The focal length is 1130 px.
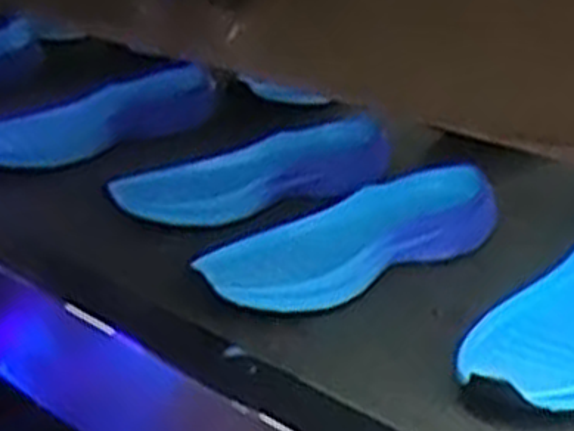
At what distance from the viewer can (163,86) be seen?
109.5 centimetres

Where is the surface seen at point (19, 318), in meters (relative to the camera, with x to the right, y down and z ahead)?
(-0.262, 0.101, 1.127)

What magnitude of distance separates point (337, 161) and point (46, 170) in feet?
0.906

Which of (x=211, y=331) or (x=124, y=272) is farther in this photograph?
(x=124, y=272)

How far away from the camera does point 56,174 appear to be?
0.994 meters

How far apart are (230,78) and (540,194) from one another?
35.2 cm

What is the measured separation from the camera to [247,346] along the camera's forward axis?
27.38 inches

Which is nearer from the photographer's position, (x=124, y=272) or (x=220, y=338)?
(x=220, y=338)

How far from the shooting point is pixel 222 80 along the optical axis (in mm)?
1101

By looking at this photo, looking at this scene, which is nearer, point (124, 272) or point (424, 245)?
point (424, 245)

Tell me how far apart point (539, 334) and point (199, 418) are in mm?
545

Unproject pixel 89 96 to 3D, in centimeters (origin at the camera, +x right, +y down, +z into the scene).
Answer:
(-18.9, -11.4, 110.0)

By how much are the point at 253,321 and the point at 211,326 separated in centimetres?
2.8

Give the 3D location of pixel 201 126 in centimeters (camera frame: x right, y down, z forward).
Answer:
(-8.1, -8.4, 108.2)

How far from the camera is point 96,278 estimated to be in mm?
856

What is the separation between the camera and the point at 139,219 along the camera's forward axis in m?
0.834

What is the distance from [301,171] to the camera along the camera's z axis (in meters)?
0.888

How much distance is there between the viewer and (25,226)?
3.163 ft

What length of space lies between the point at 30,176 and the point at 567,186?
0.466 metres

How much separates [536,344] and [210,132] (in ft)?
1.819

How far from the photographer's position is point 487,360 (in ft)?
1.876
